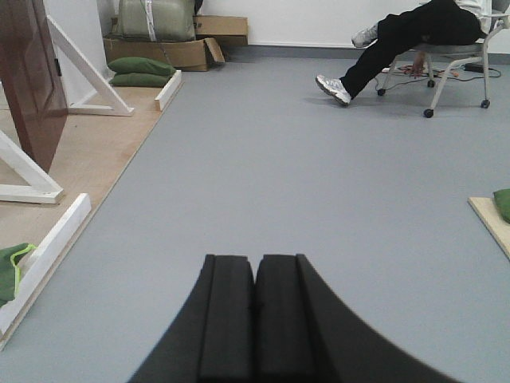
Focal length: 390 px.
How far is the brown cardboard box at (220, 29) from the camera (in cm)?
332.9
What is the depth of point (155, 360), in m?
0.089
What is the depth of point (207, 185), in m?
1.856
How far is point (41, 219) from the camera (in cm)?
158.7
